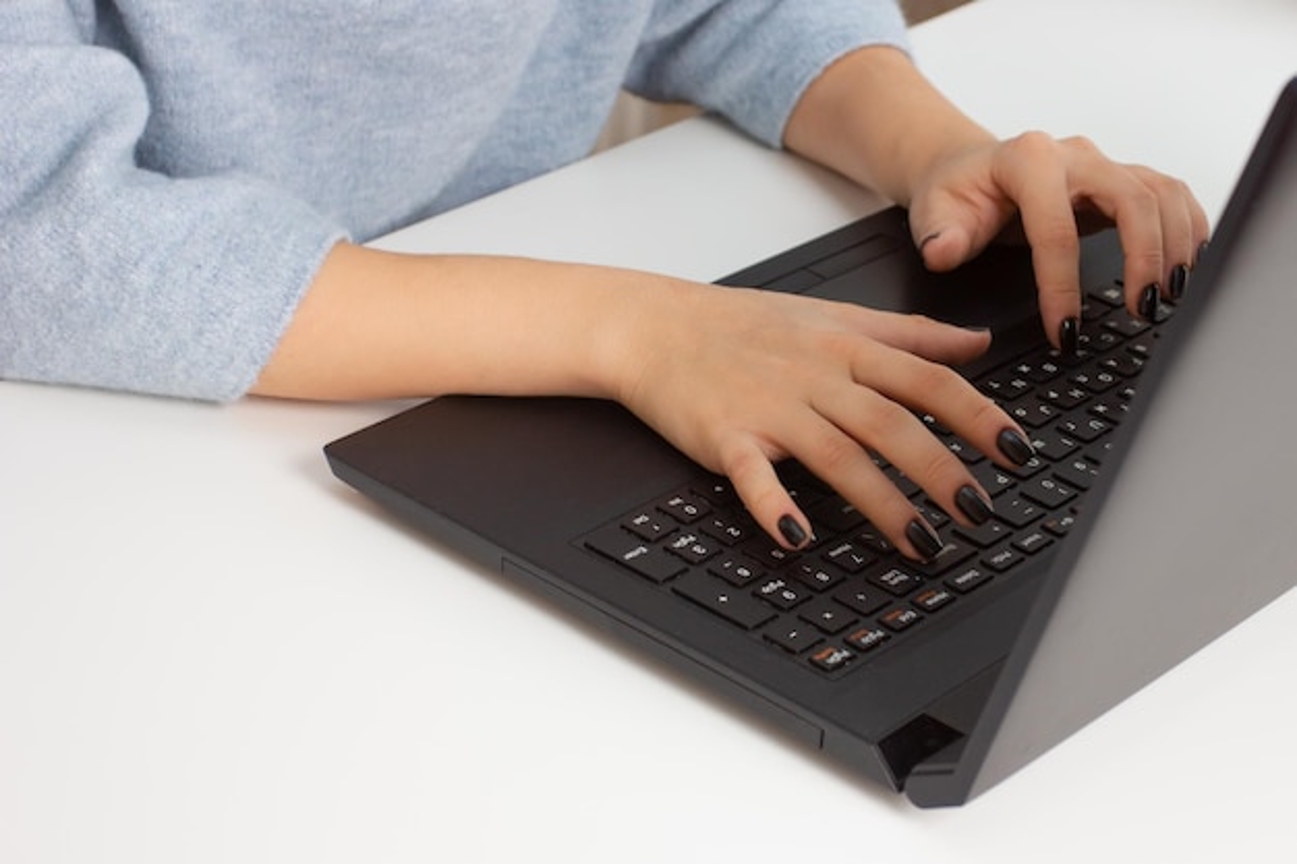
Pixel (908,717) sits 1.39 m from the camera.
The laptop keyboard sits 1.50 m from the camera.
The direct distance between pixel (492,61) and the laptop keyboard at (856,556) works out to 0.63 m.
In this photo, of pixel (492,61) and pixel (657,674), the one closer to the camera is pixel (657,674).
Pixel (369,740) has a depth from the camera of 1.43 m.
